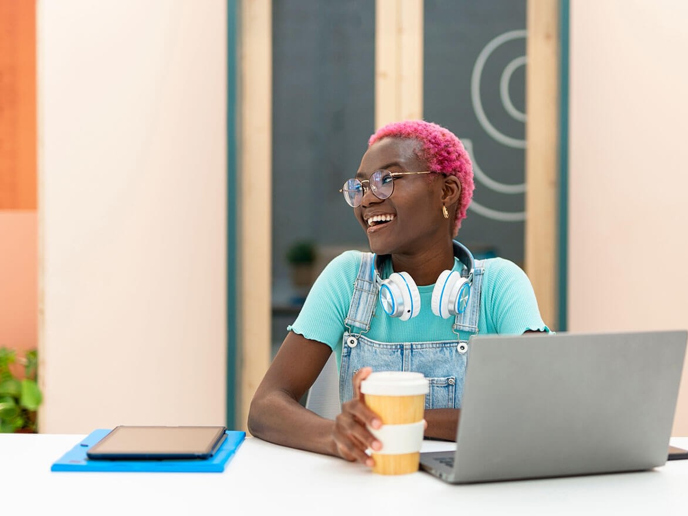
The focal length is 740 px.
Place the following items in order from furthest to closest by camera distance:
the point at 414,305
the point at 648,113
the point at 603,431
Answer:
the point at 648,113 → the point at 414,305 → the point at 603,431

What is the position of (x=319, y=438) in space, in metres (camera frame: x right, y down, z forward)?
(-0.04, 0.30, 1.23)

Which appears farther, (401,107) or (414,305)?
(401,107)

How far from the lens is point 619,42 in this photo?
296 cm

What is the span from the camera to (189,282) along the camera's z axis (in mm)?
3054

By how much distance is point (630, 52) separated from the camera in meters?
2.92

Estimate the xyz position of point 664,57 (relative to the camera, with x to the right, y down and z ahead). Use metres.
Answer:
(1.23, -0.77, 2.81)

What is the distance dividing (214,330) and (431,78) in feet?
4.64

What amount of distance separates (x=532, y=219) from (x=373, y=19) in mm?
1100

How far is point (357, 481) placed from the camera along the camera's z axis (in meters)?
1.05

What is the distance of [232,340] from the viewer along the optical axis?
10.2ft

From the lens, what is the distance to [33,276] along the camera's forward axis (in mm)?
2988

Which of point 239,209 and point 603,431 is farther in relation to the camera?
point 239,209

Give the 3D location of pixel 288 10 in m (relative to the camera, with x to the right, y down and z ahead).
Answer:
(-0.23, -1.06, 3.14)

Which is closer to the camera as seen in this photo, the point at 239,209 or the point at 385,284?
the point at 385,284

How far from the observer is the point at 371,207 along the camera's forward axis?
1662 mm

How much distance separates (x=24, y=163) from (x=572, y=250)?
90.7 inches

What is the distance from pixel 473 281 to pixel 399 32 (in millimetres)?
1800

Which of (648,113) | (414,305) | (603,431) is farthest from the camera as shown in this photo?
(648,113)

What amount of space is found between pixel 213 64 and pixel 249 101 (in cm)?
21

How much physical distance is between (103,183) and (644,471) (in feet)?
7.91

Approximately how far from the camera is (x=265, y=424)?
1363 millimetres

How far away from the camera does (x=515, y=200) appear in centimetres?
319
